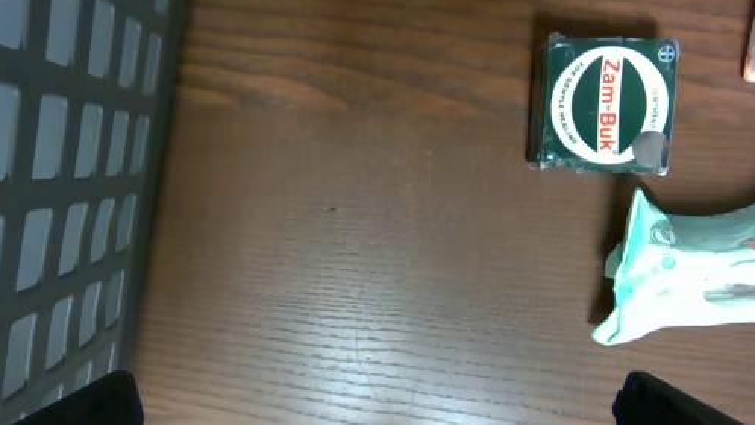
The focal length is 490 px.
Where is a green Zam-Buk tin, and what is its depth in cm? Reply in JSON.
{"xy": [604, 87], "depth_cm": 23.1}
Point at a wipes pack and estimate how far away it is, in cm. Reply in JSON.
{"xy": [749, 264], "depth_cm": 22.4}
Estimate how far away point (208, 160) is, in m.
0.273
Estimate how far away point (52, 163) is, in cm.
16.2
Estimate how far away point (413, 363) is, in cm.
27.8
